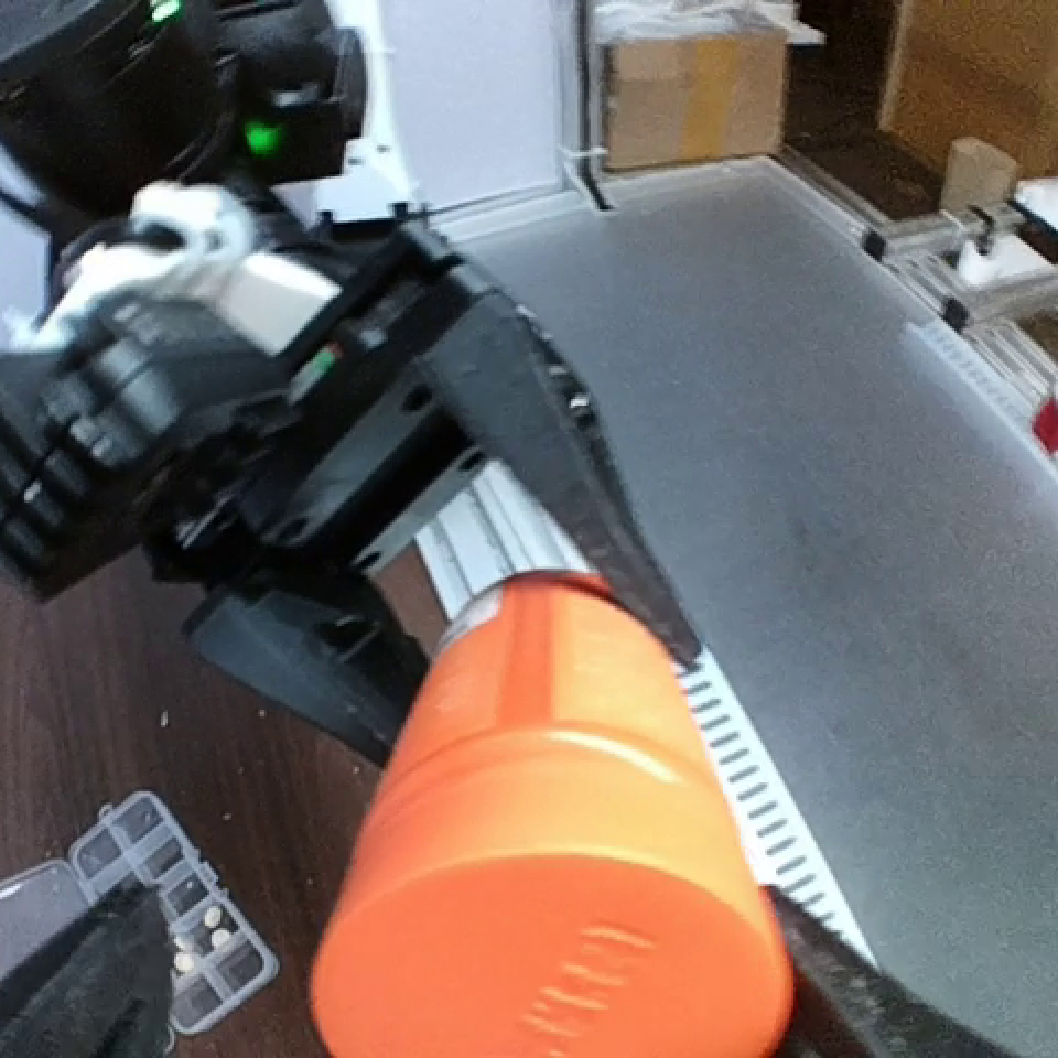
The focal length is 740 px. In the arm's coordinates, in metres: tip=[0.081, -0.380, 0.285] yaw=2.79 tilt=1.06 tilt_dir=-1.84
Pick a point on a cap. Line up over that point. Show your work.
Cap: pixel (567, 926)
Where the gripper would land: (451, 936)
Error right in the picture: about 0.015 m
Error up in the picture: about -0.003 m
Picture right, in the arm's axes = (cos(yaw), sin(yaw)) = (cos(2.79), sin(2.79)) = (-0.939, 0.344)
Picture up, in the arm's axes = (-sin(yaw), cos(yaw)) = (-0.344, -0.939)
Move = error right * picture right + error up * picture up = 0.015 * (-0.939, 0.344) + (-0.003) * (-0.344, -0.939) = (-0.013, 0.008) m
Target = tip + move = (0.081, -0.380) + (-0.013, 0.008) = (0.068, -0.372) m
Distance to move = sqrt((-0.013)^2 + 0.008^2) = 0.015 m
Lined up before moving (within 0.02 m)? 0.015 < 0.02, so yes
